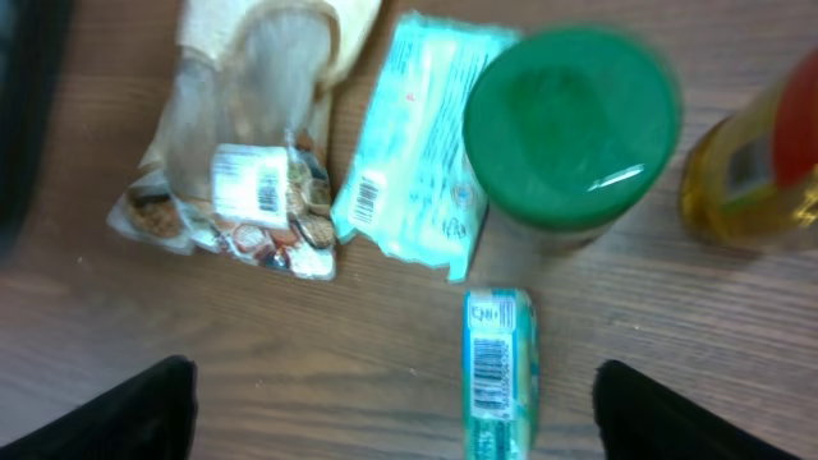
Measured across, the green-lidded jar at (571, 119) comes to 6.3 cm.
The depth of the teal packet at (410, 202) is 20.6 cm.
